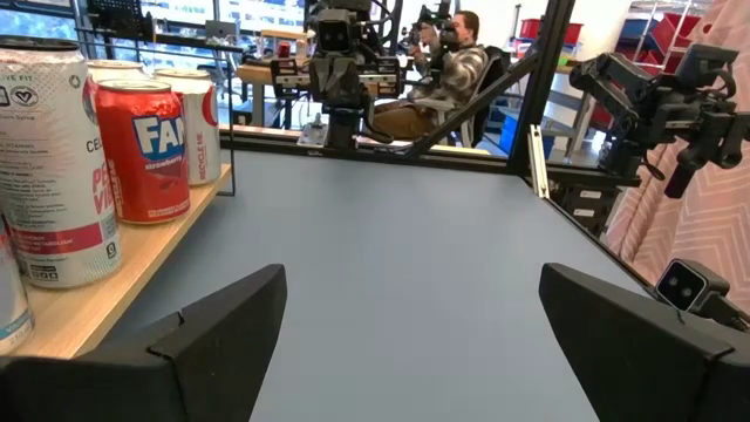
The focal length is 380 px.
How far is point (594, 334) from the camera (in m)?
0.083
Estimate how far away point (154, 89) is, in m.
0.313
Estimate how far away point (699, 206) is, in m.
1.901
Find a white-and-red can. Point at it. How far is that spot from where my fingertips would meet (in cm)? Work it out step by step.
Where the fingertips would meet: pixel (413, 281), depth ≈ 11.0 cm
White-and-red can: pixel (191, 82), depth ≈ 41.4 cm
Forward = object depth − fingertip depth = 41.4 − 11.0 = 30.4 cm
Right of the fingertips ≈ -21.5 cm
Down from the fingertips ≈ -16.4 cm
Total distance = √(forward² + right² + down²) = √(30.4² + (-21.5)² + (-16.4)²) = 40.7 cm
